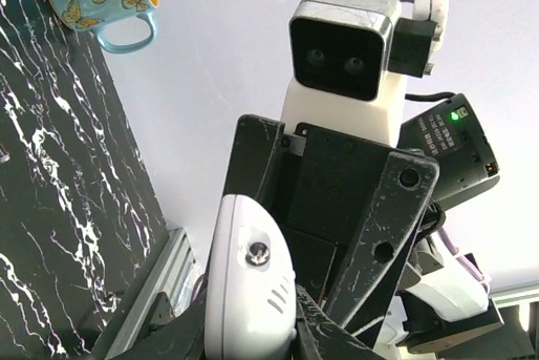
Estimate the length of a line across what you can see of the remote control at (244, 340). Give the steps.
Physical size ≈ 1.9 cm
Edges: (203, 338), (290, 343)
Size in the image = sqrt((290 - 203)^2 + (343 - 338)^2) = 87 px
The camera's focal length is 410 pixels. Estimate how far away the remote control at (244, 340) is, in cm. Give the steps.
Distance = focal length * physical size / size in the image = 410 * 1.9 / 87 = 9.0 cm
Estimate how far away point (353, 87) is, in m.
0.187
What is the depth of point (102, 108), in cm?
56.7
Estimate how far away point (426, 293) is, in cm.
40.7
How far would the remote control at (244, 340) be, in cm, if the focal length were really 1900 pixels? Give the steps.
Distance = focal length * physical size / size in the image = 1900 * 1.9 / 87 = 41.5 cm
